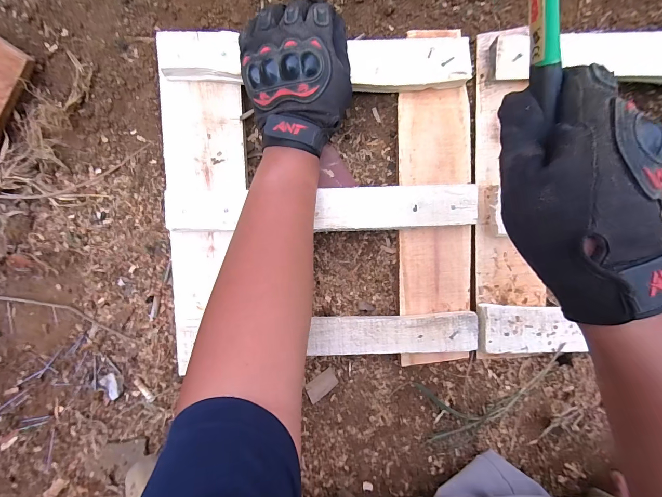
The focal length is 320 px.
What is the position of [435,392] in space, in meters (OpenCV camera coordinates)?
(0.134, 0.184, 0.409)

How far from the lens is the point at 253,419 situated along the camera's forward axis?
8.46 inches

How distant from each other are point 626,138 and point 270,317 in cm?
24.8

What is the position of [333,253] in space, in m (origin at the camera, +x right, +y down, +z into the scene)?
(0.004, 0.007, 0.420)

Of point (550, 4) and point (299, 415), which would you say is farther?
point (299, 415)

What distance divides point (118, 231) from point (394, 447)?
0.431m

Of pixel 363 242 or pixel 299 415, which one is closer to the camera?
pixel 299 415

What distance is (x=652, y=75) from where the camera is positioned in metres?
0.376

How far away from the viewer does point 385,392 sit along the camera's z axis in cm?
39.9

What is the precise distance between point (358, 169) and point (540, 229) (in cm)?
24.6

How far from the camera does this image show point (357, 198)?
1.190ft

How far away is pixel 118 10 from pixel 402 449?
61.3cm

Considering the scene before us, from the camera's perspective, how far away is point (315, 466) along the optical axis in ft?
1.238

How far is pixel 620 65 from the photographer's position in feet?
1.209

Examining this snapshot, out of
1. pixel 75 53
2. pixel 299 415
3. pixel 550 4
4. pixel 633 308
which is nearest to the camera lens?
pixel 633 308

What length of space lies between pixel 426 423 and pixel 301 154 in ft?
1.173

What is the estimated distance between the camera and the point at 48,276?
0.394 meters

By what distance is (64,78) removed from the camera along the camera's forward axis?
37.1 centimetres

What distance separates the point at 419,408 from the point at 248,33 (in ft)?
1.537

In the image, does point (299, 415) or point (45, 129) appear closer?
point (299, 415)

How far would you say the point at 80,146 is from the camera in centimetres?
38.6

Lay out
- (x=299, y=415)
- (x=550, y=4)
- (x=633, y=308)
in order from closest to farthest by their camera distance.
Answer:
(x=633, y=308)
(x=550, y=4)
(x=299, y=415)

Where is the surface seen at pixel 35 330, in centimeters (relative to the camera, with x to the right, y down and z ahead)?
(-36.2, 10.1, 39.1)
